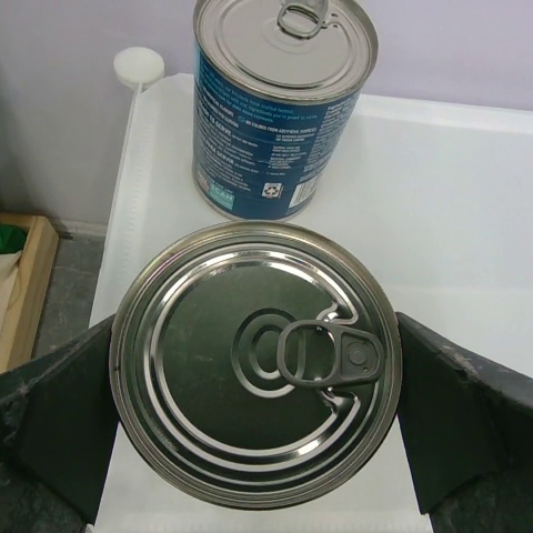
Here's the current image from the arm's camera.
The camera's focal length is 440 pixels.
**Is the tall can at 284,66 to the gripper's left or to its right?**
Right.

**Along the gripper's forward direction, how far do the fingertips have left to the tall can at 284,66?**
Approximately 0.111 metres.

